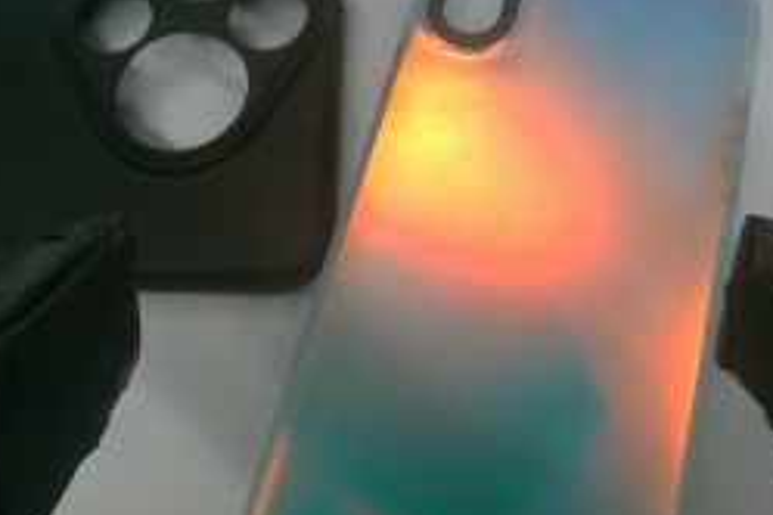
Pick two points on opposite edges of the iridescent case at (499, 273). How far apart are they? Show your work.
Real span: about 7.6 cm
Edge pixels: (337, 244), (710, 311)
Span in pixels = sqrt((710 - 337)^2 + (311 - 244)^2) = 379 px
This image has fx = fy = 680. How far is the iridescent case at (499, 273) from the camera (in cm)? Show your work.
Depth = focal length * real span / span in pixels = 680 * 7.6 / 379 = 13.6 cm
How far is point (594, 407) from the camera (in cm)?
12.9
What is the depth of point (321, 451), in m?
0.129
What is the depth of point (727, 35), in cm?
14.7
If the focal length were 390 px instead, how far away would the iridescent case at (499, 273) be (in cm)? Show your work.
Depth = focal length * real span / span in pixels = 390 * 7.6 / 379 = 7.8 cm
